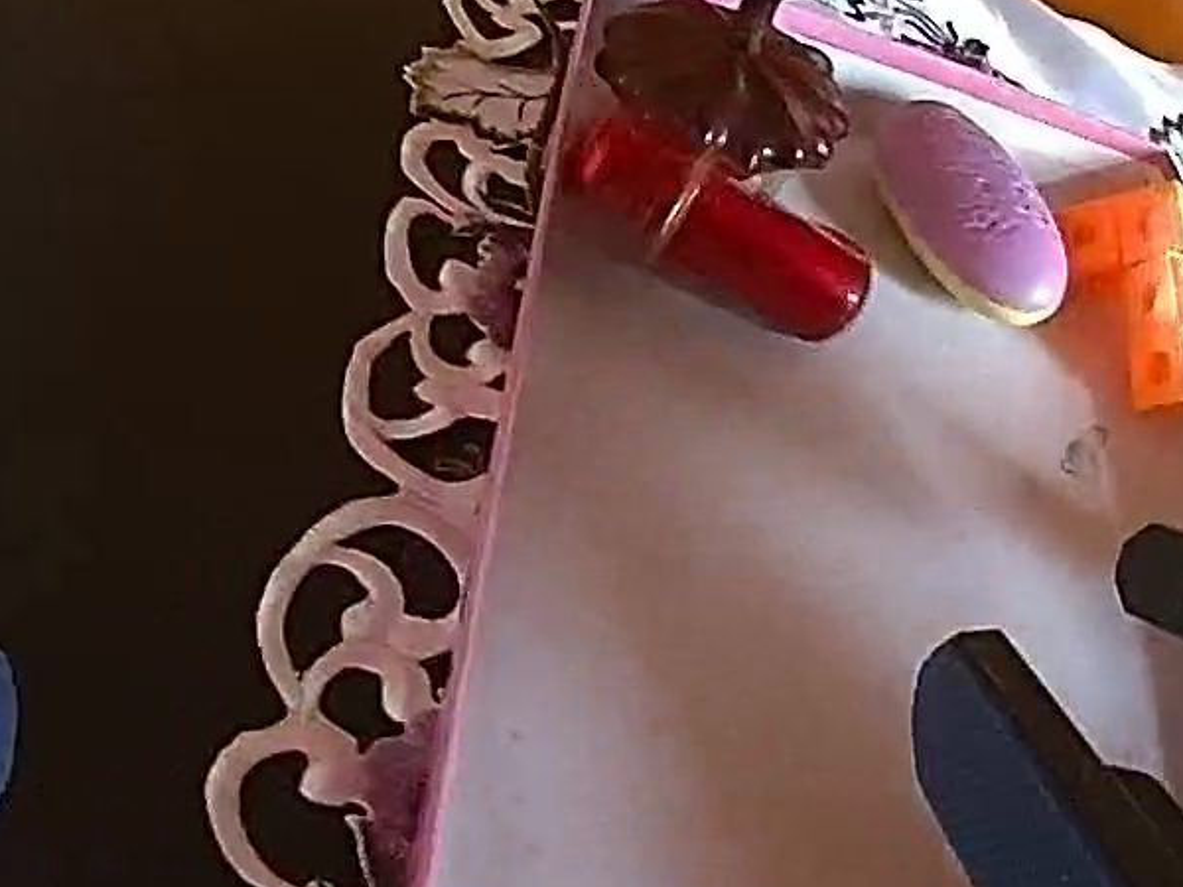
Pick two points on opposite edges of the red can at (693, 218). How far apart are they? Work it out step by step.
True span ≈ 7.3 cm
Endpoints: (575, 148), (856, 315)
Apparent span = √((856 − 575)² + (315 − 148)²) = 327 px
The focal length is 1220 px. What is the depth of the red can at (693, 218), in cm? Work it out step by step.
Distance = focal length × true span / apparent span = 1220 × 7.3 / 327 = 27.2 cm
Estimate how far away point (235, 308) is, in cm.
24.4
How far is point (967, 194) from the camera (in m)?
0.284
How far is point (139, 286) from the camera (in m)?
0.243
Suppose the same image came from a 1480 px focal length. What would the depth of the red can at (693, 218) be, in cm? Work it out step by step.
Distance = focal length × true span / apparent span = 1480 × 7.3 / 327 = 33.0 cm
